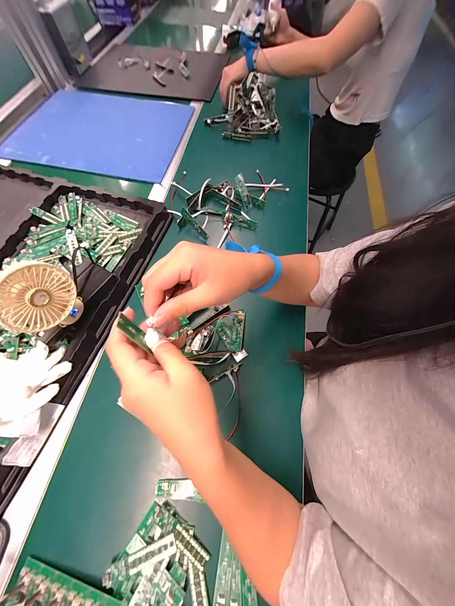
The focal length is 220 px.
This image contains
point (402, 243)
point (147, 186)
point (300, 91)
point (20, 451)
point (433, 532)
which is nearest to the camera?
point (433, 532)

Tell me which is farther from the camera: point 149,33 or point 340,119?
point 149,33

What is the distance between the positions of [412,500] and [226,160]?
0.82m

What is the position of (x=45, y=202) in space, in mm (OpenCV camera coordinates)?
(-404, -224, 479)

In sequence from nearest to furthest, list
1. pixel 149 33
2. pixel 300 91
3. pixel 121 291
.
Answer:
pixel 121 291, pixel 300 91, pixel 149 33

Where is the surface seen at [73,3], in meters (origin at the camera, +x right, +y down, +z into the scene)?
(-1.023, -1.993, 1.434)

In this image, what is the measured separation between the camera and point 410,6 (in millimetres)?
496

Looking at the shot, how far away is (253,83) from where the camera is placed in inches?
25.91

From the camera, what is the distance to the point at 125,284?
406mm

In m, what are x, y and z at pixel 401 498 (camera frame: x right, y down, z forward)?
(0.137, 0.155, 0.170)

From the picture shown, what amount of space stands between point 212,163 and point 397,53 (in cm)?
56.0

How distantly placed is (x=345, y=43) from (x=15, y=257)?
1019mm

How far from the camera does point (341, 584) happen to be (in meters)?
0.16

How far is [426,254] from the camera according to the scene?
0.19 m

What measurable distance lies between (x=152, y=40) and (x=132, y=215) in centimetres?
146.4

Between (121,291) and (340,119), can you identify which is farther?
(340,119)

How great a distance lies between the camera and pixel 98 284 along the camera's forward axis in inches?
14.85

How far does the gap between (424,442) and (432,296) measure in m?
0.12

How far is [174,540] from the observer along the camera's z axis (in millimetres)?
265

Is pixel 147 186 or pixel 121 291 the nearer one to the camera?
pixel 121 291

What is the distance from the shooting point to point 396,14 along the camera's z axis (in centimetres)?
52.7

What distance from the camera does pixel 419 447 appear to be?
0.595 feet

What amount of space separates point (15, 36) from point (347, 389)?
1.29 metres
